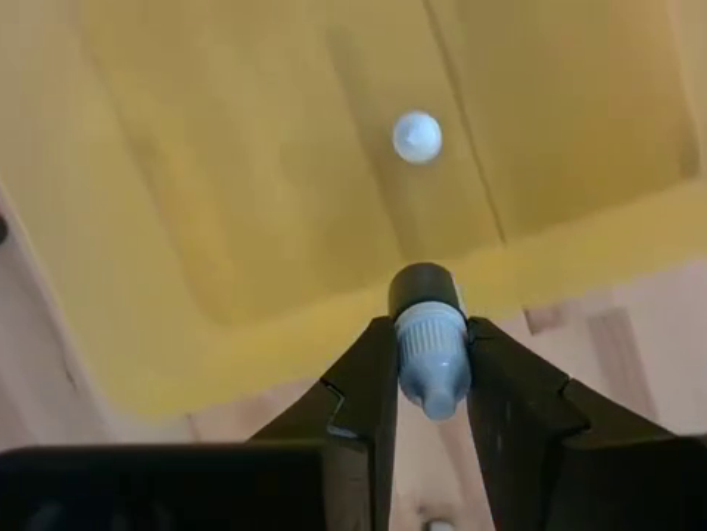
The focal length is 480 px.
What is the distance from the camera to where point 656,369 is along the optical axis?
0.20 metres

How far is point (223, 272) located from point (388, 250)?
0.08 metres

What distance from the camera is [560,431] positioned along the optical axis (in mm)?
58

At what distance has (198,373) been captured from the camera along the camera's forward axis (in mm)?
246

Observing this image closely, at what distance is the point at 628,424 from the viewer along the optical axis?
0.192 feet

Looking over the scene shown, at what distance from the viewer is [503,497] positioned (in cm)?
7.8

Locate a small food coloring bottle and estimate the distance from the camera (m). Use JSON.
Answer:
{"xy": [426, 292], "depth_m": 0.111}

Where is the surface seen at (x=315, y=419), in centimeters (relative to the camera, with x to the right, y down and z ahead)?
(-0.5, 2.0, 6.3)

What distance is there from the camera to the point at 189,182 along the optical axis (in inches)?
8.87

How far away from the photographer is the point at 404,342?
0.315ft

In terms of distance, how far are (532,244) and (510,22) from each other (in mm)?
91

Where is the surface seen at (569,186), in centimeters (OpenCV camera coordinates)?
(9.2, -3.4, 19.6)

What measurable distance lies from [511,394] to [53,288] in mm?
248

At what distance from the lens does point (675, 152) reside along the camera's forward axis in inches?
7.32

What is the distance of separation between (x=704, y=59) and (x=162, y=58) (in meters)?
0.23

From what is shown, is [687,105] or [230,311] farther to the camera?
[230,311]
